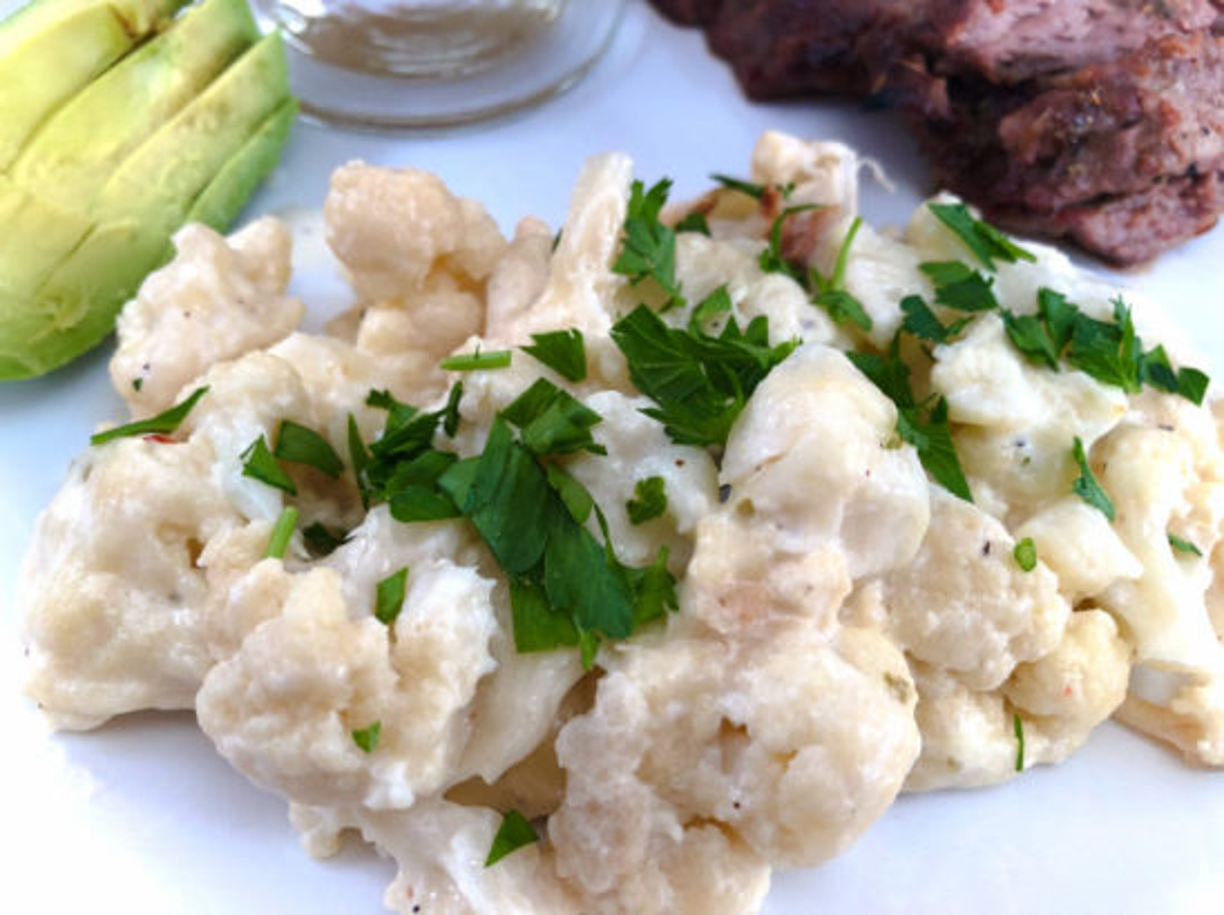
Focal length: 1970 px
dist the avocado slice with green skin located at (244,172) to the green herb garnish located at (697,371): 3.7 inches
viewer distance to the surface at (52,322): 9.8 inches
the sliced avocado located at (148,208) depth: 10.2 inches
